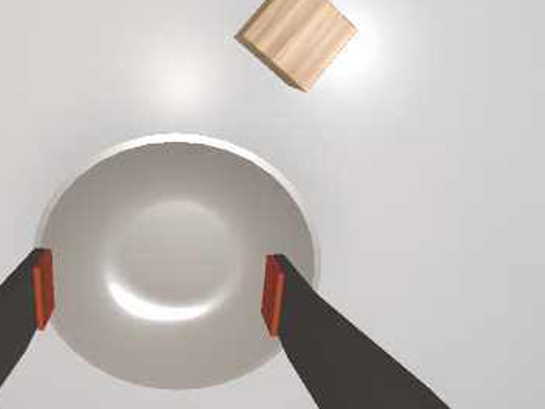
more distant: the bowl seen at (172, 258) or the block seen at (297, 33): The bowl.
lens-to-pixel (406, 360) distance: 27.0 centimeters.
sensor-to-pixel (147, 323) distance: 22.2 centimeters.
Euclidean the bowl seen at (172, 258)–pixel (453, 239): 14.9 centimeters.
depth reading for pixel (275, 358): 25.1 centimeters.
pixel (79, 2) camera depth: 17.5 centimeters.
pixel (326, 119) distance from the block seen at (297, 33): 5.4 centimeters.
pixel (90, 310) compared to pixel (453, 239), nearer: Pixel (90, 310).
